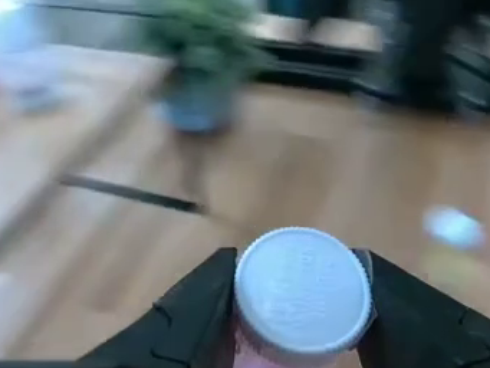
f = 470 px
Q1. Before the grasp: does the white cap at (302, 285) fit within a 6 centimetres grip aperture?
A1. yes

